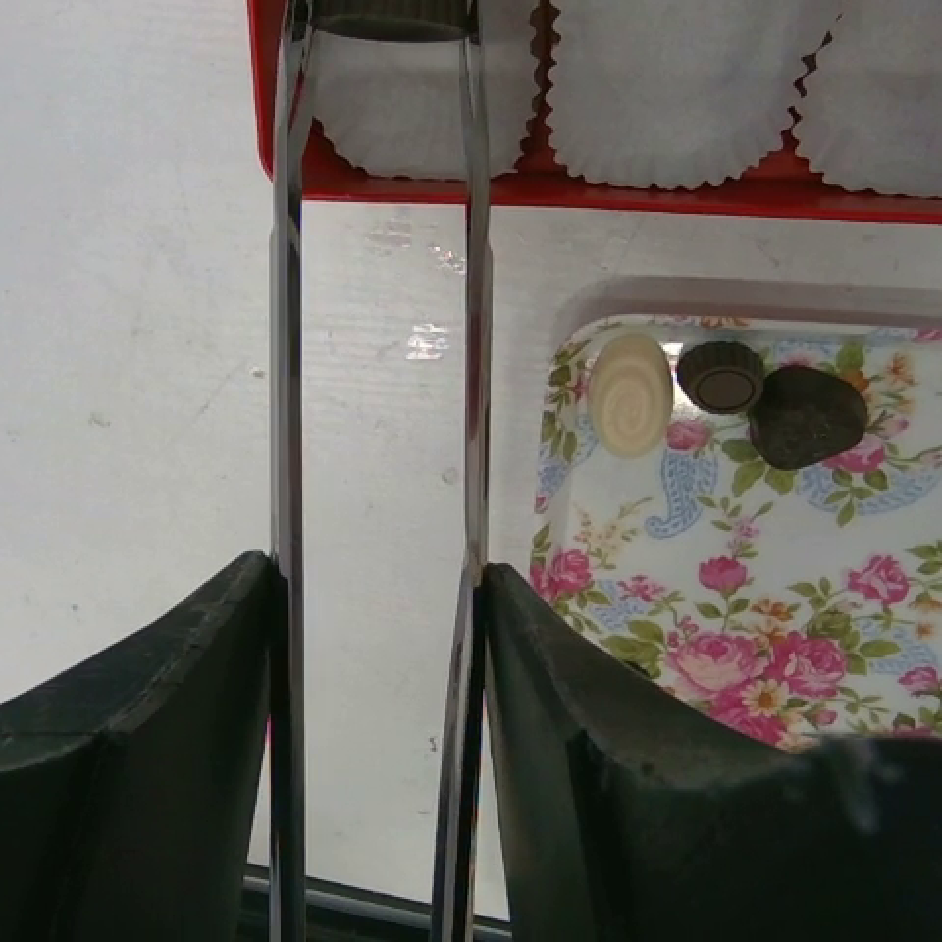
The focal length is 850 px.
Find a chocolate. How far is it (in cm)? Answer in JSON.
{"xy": [807, 420], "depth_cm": 24.7}
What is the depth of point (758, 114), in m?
0.214
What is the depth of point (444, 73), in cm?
23.7
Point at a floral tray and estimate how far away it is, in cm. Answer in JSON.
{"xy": [768, 583], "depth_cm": 29.0}
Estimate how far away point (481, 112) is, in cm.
23.4
